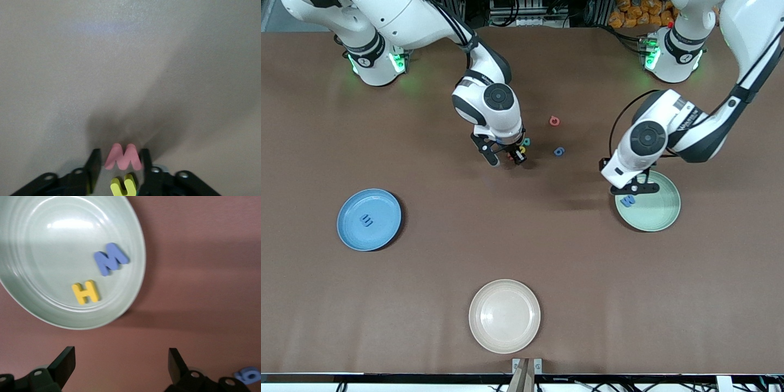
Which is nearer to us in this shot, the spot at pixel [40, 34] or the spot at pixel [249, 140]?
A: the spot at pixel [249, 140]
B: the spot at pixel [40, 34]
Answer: B
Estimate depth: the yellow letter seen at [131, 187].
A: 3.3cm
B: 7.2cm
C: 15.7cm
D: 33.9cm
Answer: C
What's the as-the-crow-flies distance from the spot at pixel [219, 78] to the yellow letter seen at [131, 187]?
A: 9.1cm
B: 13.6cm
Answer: B
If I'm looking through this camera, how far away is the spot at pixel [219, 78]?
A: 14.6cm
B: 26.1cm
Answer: A
